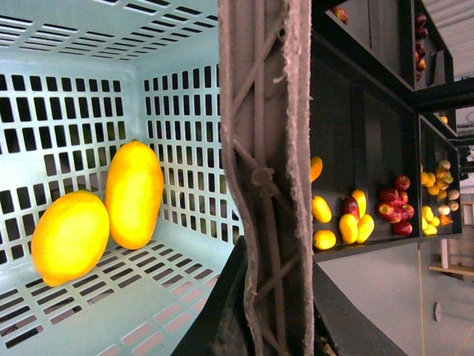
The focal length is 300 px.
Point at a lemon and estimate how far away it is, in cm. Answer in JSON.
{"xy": [69, 239], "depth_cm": 25.5}
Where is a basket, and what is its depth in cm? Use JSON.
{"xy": [99, 74], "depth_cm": 30.3}
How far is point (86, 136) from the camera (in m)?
0.300
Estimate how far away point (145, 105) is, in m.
0.333
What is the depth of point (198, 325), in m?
0.064
